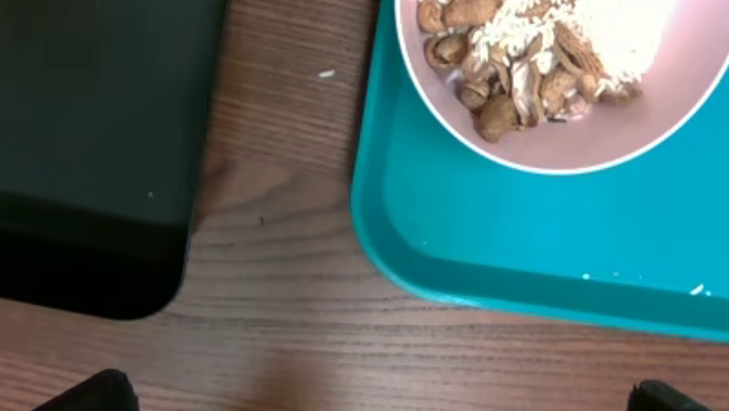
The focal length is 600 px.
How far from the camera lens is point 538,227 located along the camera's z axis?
26.7 centimetres

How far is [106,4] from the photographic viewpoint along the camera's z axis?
9.26 inches

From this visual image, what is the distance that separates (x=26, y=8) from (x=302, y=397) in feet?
0.69

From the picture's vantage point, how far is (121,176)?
25.7cm

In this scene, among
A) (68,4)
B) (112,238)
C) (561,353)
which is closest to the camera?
(68,4)

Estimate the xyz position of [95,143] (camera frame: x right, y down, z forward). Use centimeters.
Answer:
(-11.3, -2.6, 25.3)

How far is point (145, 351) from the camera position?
28.6cm

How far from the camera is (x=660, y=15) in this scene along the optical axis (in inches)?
8.71

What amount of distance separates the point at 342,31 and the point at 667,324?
0.20 m

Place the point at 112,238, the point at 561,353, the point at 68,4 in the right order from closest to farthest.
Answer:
1. the point at 68,4
2. the point at 112,238
3. the point at 561,353

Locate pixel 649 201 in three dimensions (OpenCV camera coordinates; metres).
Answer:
(0.129, -0.002, 0.264)

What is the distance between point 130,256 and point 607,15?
0.730 ft

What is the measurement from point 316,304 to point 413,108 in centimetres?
10.1

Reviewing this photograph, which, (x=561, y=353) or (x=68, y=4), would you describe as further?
(x=561, y=353)

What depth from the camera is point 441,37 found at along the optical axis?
0.23 meters

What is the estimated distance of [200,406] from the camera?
296 millimetres

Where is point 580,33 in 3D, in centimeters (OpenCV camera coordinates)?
(7.9, -6.3, 21.3)

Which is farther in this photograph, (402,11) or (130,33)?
(130,33)

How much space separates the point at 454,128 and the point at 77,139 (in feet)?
0.52

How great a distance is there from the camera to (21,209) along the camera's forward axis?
0.857 feet

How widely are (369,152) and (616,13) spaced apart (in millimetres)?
109

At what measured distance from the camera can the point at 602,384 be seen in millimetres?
296

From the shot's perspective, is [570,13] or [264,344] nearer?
[570,13]
